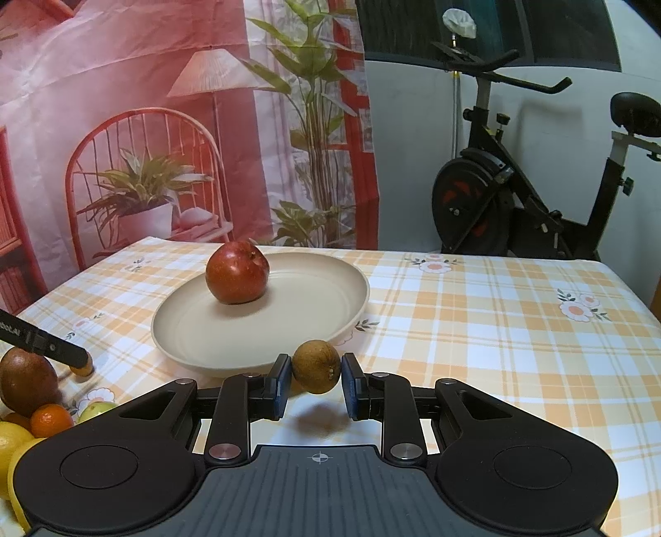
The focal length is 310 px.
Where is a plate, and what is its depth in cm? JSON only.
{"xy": [315, 297], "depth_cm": 29.7}
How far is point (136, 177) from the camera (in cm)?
61.1
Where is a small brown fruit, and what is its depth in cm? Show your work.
Pixel: (315, 360)
Opposite edges: (316, 340), (316, 393)
Apparent span = 393 - 340 = 53 px
Physical span ≈ 2.5 cm
Depth = focal length · physical span / apparent span = 310 · 2.5 / 53 = 14.6 cm
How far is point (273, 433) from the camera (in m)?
0.17
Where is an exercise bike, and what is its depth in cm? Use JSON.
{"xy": [478, 219], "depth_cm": 109.3}
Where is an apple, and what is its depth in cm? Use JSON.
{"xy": [237, 269], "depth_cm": 27.6}
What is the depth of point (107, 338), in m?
0.28
